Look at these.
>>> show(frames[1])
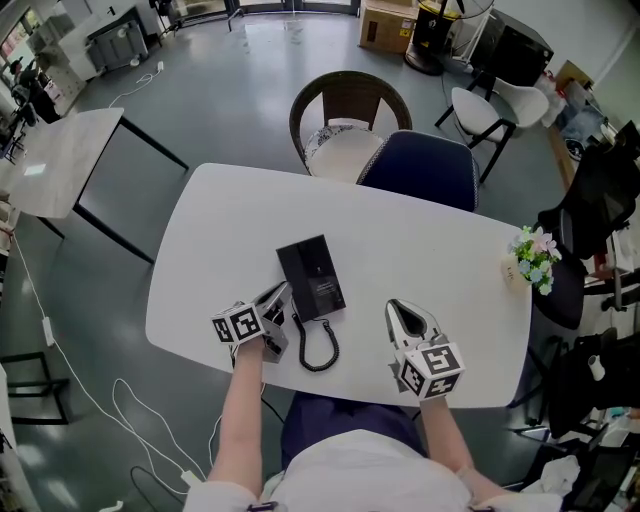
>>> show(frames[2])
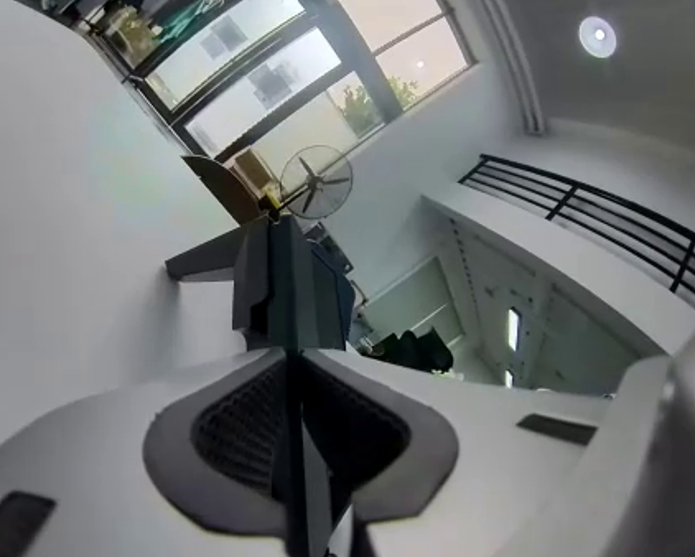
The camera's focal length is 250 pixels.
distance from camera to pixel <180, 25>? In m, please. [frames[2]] Somewhere near 1.32 m.
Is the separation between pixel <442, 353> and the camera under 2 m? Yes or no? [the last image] Yes.
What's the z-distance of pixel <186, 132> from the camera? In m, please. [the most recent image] Approximately 2.27 m.
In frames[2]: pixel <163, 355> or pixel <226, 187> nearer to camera Pixel <163, 355> is closer.
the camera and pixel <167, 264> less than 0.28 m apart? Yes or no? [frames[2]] Yes.
